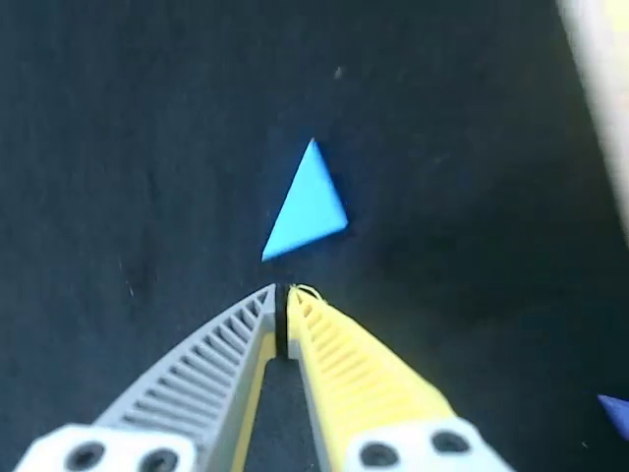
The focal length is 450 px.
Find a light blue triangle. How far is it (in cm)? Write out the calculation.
Pixel: (307, 206)
Endpoints: (285, 198), (347, 225)
Span in the image = sqrt((347 - 285)^2 + (225 - 198)^2) = 68 px
True span ≈ 2.5 cm
Distance = focal length * true span / span in the image = 450 * 2.5 / 68 = 16.5 cm
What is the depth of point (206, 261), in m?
0.176
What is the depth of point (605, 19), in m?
0.154
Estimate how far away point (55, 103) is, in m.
0.186
